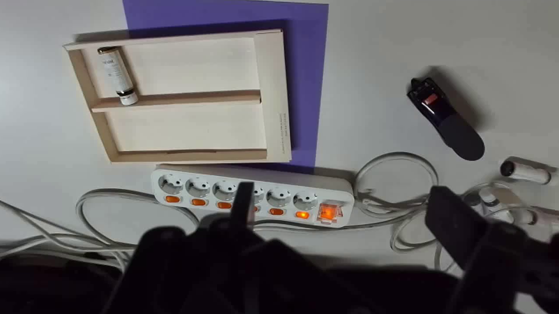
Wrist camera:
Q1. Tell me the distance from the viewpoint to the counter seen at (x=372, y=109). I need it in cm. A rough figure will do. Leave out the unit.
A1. 46

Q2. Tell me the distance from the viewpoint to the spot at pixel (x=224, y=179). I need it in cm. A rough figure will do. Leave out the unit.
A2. 49

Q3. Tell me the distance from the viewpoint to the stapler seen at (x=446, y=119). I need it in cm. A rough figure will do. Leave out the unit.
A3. 42

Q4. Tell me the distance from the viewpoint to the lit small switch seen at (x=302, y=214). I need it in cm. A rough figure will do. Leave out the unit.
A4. 51

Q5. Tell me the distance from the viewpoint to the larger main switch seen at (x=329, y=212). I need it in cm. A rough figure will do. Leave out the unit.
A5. 51

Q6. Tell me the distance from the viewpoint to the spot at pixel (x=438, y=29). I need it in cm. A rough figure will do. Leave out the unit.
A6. 40

